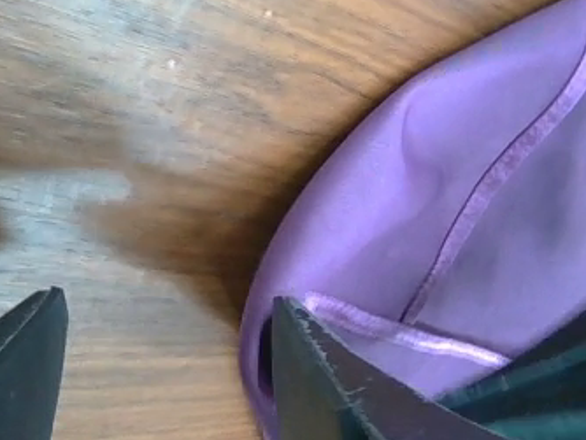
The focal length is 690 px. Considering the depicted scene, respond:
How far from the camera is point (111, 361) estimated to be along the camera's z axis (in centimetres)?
19.2

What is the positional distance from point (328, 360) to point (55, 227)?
0.277 feet

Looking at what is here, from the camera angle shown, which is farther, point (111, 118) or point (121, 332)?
point (121, 332)

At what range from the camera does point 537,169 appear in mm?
280

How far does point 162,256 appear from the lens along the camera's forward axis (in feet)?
0.609

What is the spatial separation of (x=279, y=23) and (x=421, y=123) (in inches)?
2.63

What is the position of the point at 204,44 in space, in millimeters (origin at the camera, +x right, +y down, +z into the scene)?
(-22, -42, 163)

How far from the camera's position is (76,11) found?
0.454 ft

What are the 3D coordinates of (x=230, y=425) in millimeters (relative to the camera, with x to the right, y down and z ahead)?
(-22, 72, 242)

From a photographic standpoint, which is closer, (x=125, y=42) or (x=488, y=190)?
(x=125, y=42)

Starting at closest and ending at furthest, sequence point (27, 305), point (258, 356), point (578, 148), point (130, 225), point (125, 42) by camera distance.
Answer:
point (27, 305) < point (125, 42) < point (130, 225) < point (258, 356) < point (578, 148)

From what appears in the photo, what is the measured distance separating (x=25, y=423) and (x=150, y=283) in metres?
0.078

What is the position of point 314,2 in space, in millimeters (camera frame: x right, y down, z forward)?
(5, -57, 178)

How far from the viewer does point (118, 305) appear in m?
0.184

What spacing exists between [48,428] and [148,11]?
9.1 centimetres

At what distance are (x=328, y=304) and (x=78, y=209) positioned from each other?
0.095 metres

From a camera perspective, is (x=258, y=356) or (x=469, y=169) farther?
(x=469, y=169)

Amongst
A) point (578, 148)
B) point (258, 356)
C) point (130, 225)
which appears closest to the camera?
point (130, 225)

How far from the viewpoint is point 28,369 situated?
0.365 ft

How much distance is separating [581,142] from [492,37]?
8.2 centimetres

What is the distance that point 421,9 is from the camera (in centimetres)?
20.5

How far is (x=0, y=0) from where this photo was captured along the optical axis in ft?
0.418

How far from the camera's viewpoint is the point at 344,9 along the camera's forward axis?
0.186 metres
